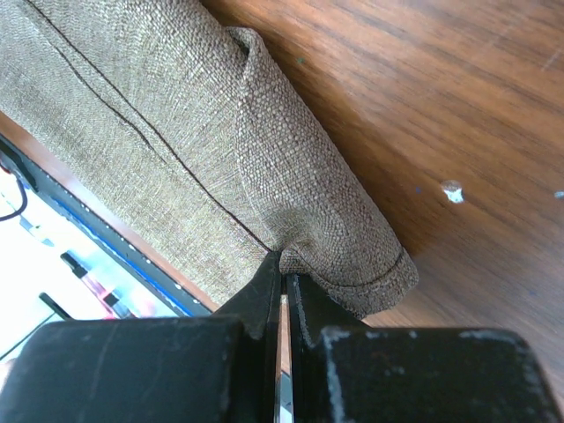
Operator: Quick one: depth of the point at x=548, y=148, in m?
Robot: 0.065 meters or so.
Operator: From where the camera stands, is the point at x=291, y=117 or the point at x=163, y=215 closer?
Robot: It looks like the point at x=291, y=117 is nearer.
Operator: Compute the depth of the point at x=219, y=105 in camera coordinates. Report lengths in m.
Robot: That's 0.103 meters.
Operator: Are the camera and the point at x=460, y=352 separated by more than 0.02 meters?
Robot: Yes.
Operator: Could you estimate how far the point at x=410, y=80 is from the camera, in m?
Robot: Roughly 0.073 meters.
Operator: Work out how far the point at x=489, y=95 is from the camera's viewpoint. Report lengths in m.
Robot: Roughly 0.065 meters from the viewpoint.
